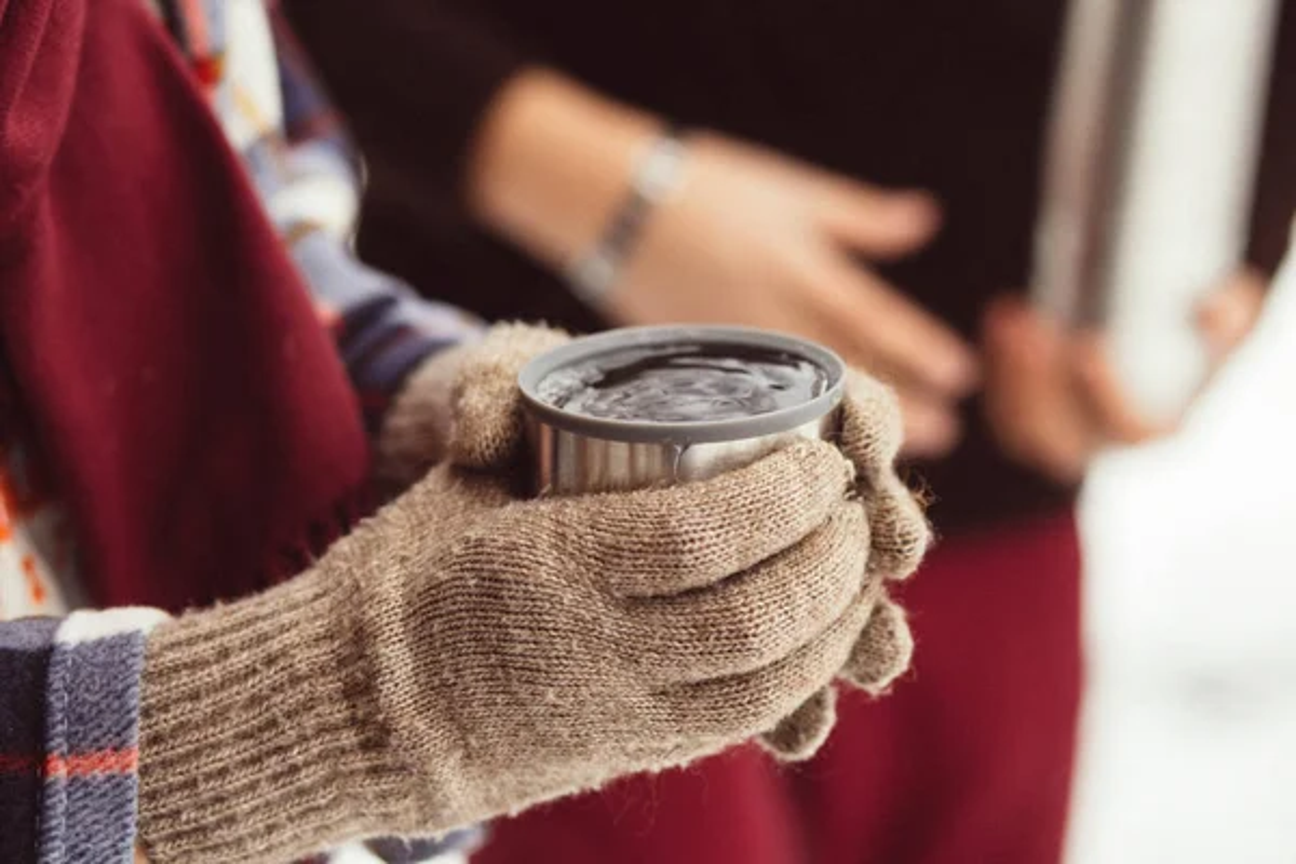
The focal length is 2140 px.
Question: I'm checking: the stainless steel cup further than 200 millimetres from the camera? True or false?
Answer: True

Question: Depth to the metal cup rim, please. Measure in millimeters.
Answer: 484 millimetres

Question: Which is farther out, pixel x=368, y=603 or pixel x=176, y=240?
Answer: Pixel x=176, y=240

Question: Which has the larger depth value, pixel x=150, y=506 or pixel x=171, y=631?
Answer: Pixel x=150, y=506

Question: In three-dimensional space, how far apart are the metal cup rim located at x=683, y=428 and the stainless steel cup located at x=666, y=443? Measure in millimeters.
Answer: 5 millimetres

